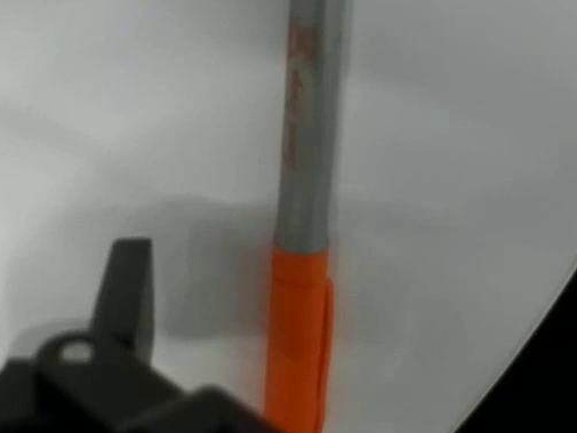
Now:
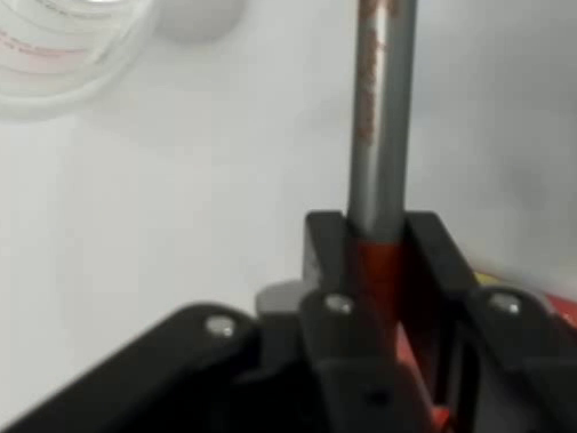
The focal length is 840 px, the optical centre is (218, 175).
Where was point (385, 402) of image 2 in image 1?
on the gripper
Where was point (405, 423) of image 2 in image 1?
on the gripper
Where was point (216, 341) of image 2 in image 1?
on the gripper
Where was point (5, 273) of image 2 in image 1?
out of view
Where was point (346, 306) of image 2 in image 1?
on the gripper
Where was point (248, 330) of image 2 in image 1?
on the gripper
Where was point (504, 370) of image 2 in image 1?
on the gripper
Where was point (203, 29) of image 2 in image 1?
out of view
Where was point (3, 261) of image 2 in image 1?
out of view
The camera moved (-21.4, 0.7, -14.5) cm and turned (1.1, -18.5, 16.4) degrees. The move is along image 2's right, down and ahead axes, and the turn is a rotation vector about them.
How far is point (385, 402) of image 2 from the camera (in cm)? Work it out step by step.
Match in image 1: it moves with the camera, so can't triangulate
Depth ≈ 9.7 cm
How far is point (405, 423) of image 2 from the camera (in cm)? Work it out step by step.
Match in image 1: it moves with the camera, so can't triangulate
Depth ≈ 9.3 cm
